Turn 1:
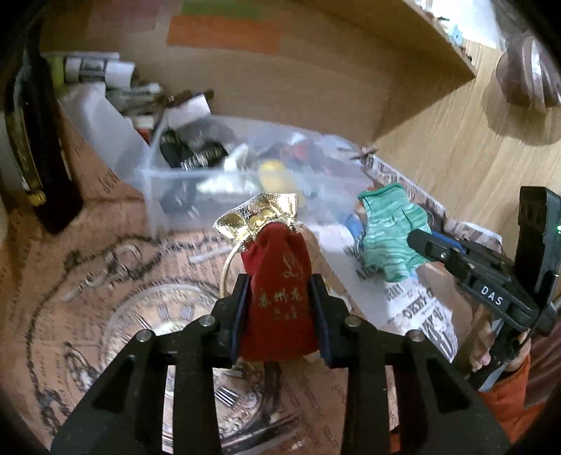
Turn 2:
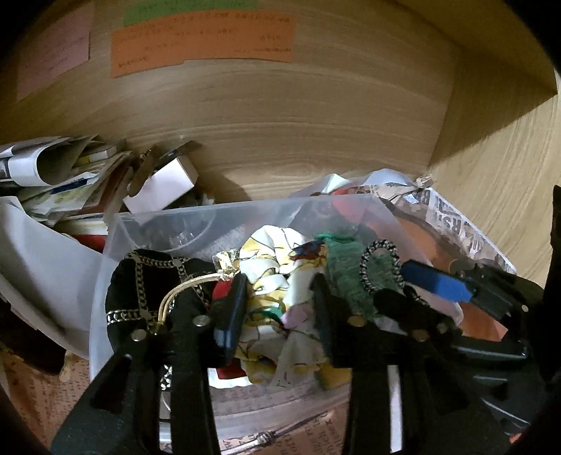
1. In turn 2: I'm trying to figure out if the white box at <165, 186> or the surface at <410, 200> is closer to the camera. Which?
Between the white box at <165, 186> and the surface at <410, 200>, the one more in the foreground is the white box at <165, 186>.
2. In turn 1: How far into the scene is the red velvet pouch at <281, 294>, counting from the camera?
The distance between the lens and the red velvet pouch at <281, 294> is 94 millimetres.
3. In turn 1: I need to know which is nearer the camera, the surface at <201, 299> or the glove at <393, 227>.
Weighing the surface at <201, 299> against the glove at <393, 227> for camera distance, the nearer is the surface at <201, 299>.
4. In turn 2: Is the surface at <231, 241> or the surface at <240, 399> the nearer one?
Comparing the surface at <231, 241> with the surface at <240, 399>, the nearer to the camera is the surface at <240, 399>.
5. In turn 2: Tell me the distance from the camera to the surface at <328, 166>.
The estimated depth of the surface at <328, 166> from the camera is 310 millimetres.
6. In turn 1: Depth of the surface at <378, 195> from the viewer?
The camera is separated from the surface at <378, 195> by 211 millimetres.
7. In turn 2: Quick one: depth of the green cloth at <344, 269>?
Seen from the camera, the green cloth at <344, 269> lies at a depth of 172 millimetres.
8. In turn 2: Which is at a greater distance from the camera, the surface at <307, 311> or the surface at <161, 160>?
Measured from the camera, the farther of the surface at <307, 311> and the surface at <161, 160> is the surface at <161, 160>.
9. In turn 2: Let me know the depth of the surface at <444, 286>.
The z-distance from the camera to the surface at <444, 286> is 111 millimetres.
